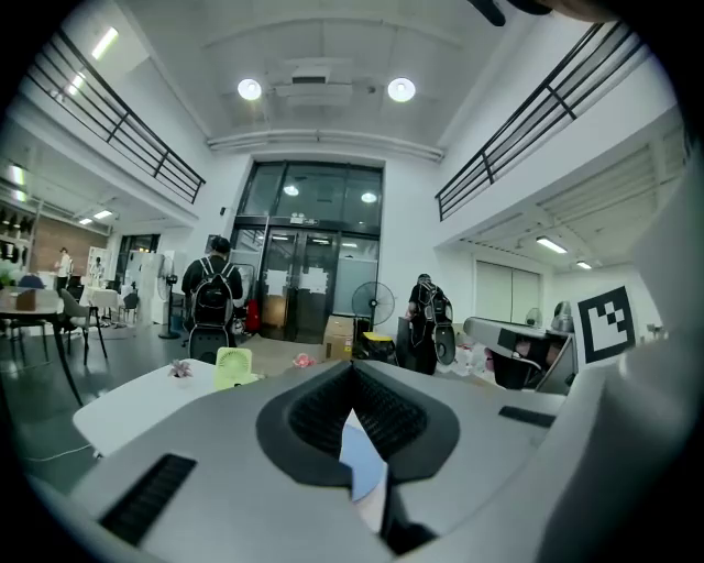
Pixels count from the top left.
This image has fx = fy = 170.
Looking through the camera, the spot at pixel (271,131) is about 3.26 metres away.
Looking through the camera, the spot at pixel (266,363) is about 2.37 metres away.
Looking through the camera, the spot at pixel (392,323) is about 3.52 metres away.
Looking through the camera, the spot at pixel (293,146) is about 3.77 metres away.
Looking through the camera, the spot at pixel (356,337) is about 3.59 metres away.
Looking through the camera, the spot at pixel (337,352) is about 2.76 metres away.
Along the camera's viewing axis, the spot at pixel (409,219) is 3.78 metres out.
